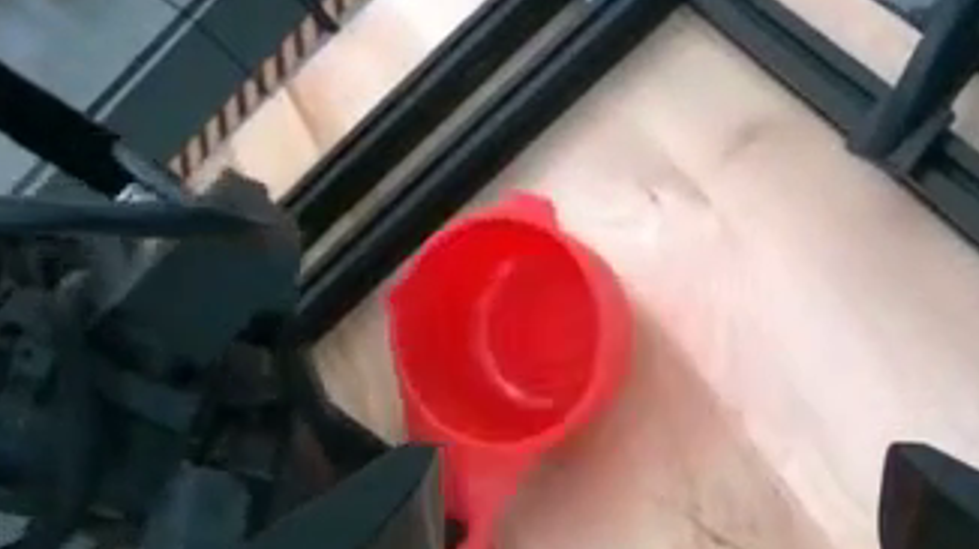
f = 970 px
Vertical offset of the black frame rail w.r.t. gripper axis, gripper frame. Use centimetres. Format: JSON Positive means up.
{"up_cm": 2.4}

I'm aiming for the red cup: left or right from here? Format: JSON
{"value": "left"}

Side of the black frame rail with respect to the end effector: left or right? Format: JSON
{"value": "right"}

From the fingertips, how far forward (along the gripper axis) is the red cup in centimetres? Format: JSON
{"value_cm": 24.2}

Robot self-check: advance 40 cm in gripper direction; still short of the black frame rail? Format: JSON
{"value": false}

